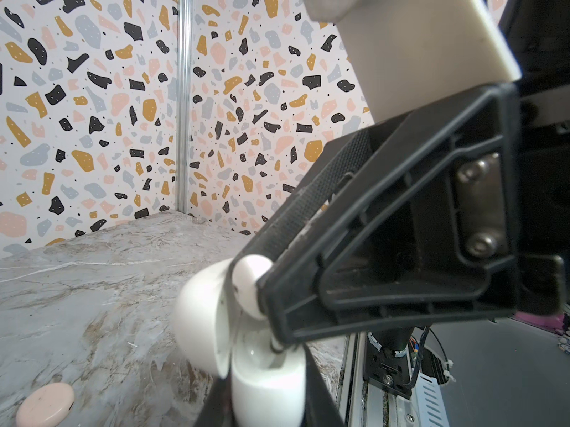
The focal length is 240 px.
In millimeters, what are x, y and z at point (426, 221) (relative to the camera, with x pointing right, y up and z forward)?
(46, -3, 82)

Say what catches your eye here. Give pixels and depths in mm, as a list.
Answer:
- whitish earbud (248, 285): 60 mm
- open white charging case (198, 324): 58 mm

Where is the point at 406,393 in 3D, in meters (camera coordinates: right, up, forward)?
(0.187, -0.260, 0.374)

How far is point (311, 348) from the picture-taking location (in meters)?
0.422

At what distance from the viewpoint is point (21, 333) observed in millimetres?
326

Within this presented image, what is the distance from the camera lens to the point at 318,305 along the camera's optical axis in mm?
60

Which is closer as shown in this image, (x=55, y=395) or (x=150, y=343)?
(x=55, y=395)

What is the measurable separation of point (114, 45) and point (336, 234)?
82.9 cm

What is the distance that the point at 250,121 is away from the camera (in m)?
0.820

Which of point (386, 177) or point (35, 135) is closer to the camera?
point (386, 177)

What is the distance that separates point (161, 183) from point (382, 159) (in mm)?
935

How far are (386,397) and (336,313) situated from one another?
41.7 centimetres

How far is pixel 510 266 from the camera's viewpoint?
0.076 m

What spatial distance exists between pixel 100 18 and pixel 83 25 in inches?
1.99

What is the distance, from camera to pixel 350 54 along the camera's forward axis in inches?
4.38

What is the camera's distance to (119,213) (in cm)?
72.7

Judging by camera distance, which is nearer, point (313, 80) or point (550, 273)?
point (550, 273)

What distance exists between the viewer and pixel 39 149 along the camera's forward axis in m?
0.510
